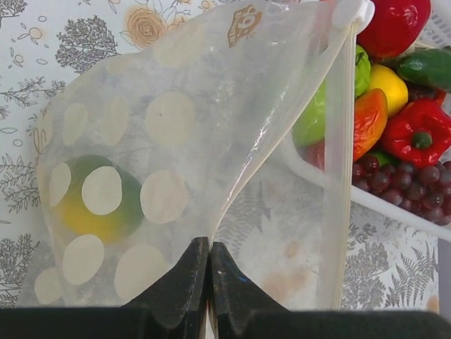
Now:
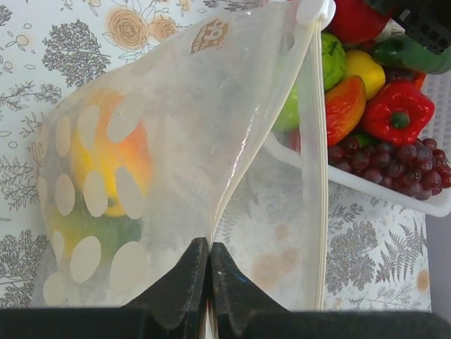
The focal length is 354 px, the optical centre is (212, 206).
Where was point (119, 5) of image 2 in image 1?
[139, 4]
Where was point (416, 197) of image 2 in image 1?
[435, 222]
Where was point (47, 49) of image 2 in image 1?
[61, 44]
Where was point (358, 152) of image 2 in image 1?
[378, 171]
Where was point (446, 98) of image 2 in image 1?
out of view
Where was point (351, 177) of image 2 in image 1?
[369, 196]
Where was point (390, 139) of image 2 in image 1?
[411, 160]
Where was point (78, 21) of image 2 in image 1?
[96, 17]
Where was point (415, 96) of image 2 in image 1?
[439, 116]
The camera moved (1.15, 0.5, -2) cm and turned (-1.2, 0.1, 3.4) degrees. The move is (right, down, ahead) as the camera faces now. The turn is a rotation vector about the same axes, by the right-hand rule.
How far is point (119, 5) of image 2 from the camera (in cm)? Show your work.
Match in image 1: (139, 4)
Lens distortion: small
Without the rotation = (139, 4) rotated by (1.2, -0.1, -3.4) degrees = (125, -1)
Parallax in x = 125 − 119 = 6 px, too small to triangulate
Depth ≈ 34.3 cm
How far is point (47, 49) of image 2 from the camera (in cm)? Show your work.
Match in image 1: (61, 44)
Lens distortion: small
Without the rotation = (61, 44) rotated by (1.2, -0.1, -3.4) degrees = (49, 44)
Parallax in y = 44 − 49 = -5 px, too small to triangulate
Depth ≈ 31.2 cm
